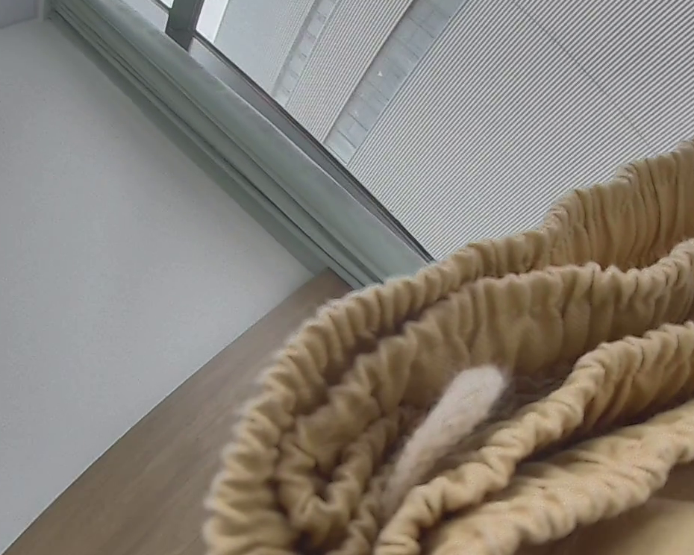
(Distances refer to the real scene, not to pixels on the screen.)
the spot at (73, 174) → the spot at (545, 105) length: 1.439 meters
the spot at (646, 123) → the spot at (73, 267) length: 1.535 meters
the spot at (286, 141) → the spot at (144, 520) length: 1.110 meters
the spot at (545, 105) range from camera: 0.833 meters
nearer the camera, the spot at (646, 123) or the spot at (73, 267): The spot at (646, 123)
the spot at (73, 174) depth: 1.195 meters
